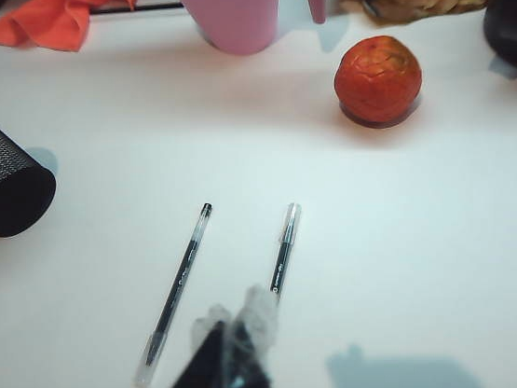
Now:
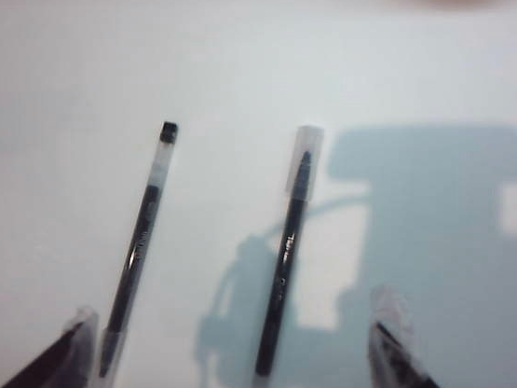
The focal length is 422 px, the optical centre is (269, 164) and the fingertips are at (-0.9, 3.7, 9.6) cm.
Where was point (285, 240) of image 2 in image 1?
[278, 266]
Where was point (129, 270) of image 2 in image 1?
[174, 292]
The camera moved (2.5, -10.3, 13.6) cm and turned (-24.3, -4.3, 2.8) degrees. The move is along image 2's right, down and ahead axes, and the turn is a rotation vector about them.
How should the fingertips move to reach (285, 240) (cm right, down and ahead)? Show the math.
In image 1: (278, 266)
Lens distortion: small
Without the rotation = (278, 266) rotated by (24.3, 4.3, -2.8) degrees = (311, 83)
Disparity in y = 83 − 240 = -157 px
Pixels from centre = 83 − 164 = -81 px
Depth = (focal length × move down − pixels from centre × move ahead) / disparity = (422 × (-10.3) − (-81) × 13.6) / (-157) = (-4346.6 − (-1101.6)) / (-157) = -3245 / (-157) = 20.7 cm
Right of the camera = (x − centre x) × depth / focal length = (285 − 269) × 20.7 / 422 = 0.8 cm
Down from the camera = (y − centre y) × depth / focal length = (240 − 164) × 20.7 / 422 = 3.7 cm
Offset = (right, down, depth) − fingertips = (0.8, 3.7, 20.7) − (-0.9, 3.7, 9.6) = (1.7, 0.0, 11.1) cm
Is that point where the fingertips would close? no
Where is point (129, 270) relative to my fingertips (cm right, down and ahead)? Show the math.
In image 1: (174, 292)
Lens distortion: small
Without the rotation = (174, 292) rotated by (24.3, 4.3, -2.8) degrees = (212, 112)
Disparity in y = 112 − 270 = -158 px
Pixels from centre = 112 − 164 = -52 px
Depth = (focal length × move down − pixels from centre × move ahead) / disparity = (422 × (-10.3) − (-52) × 13.6) / (-158) = (-4346.6 − (-707.2)) / (-158) = -3639.4 / (-158) = 23.0 cm
Right of the camera = (x − centre x) × depth / focal length = (129 − 269) × 23.0 / 422 = -7.6 cm
Down from the camera = (y − centre y) × depth / focal length = (270 − 164) × 23.0 / 422 = 5.8 cm
Offset = (right, down, depth) − fingertips = (-7.6, 5.8, 23.0) − (-0.9, 3.7, 9.6) = (-6.7, 2.1, 13.4) cm
Is that point where the fingertips would close? no
